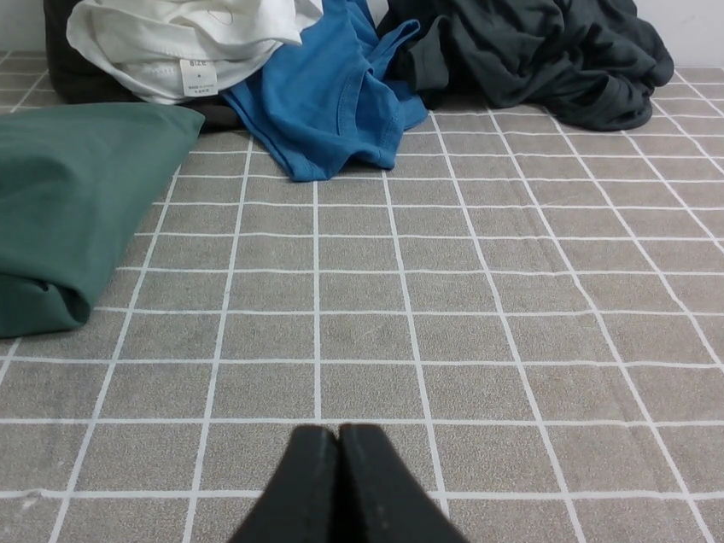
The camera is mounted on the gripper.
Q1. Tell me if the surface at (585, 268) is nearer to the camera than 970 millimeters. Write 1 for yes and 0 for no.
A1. 1

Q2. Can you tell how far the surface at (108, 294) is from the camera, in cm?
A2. 40.2 centimeters

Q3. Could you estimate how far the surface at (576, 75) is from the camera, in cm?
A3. 59.5 centimeters

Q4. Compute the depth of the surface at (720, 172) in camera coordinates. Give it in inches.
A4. 21.5 inches

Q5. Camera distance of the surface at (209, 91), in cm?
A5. 53.2 centimeters

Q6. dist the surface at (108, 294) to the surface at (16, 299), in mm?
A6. 55 millimeters

